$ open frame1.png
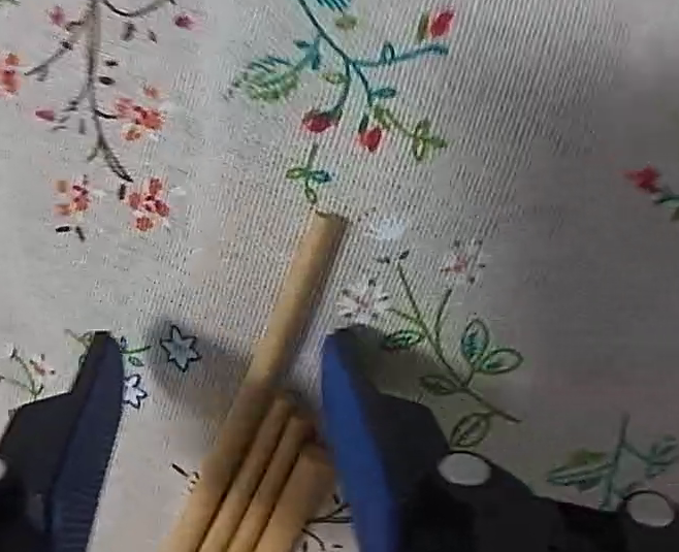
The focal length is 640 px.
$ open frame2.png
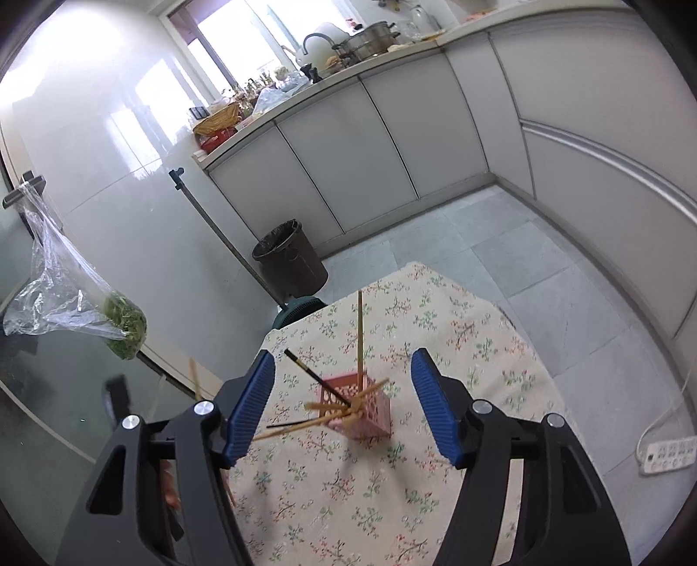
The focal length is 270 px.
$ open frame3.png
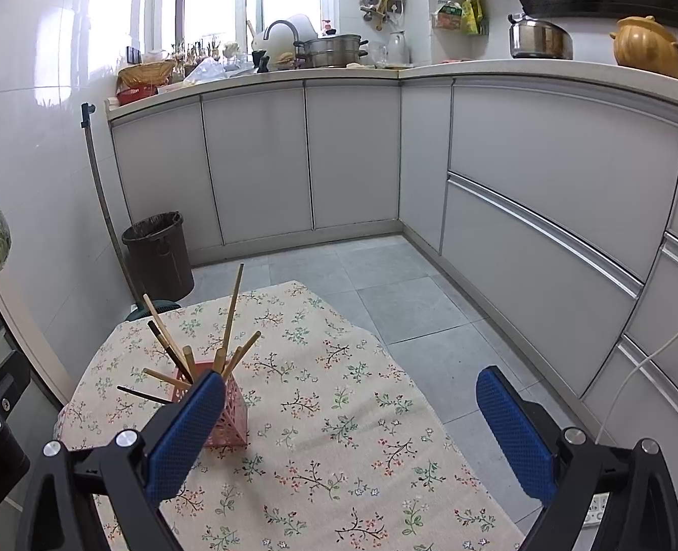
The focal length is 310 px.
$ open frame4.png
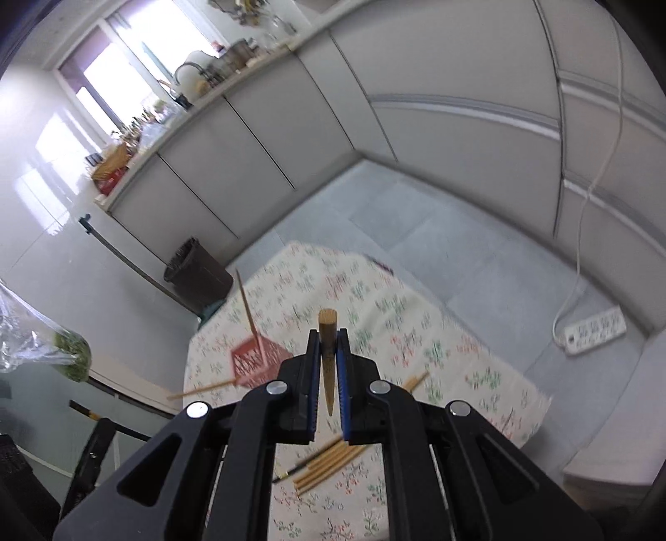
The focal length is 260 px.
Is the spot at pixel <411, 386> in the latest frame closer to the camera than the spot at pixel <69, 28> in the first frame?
no
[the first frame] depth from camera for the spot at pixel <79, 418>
3.7in
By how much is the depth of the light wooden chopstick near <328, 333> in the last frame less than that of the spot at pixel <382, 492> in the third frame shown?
7.5in
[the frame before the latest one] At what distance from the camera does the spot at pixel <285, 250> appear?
55.5in
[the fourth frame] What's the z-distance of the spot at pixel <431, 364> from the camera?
13.3in
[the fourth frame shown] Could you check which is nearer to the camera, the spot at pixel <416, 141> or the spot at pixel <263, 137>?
the spot at pixel <416, 141>
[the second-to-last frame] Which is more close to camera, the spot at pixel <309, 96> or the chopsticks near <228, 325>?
the chopsticks near <228, 325>
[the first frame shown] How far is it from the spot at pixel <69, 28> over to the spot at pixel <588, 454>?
5.6in
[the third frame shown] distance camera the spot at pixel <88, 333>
27.9in
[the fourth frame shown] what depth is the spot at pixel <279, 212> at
53.7in
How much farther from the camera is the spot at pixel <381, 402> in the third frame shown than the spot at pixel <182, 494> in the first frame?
10.3in
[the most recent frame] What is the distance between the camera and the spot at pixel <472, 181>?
26.9in
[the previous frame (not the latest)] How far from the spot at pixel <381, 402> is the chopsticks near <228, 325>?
9.1in
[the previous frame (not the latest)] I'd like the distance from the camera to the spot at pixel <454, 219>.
39.1in
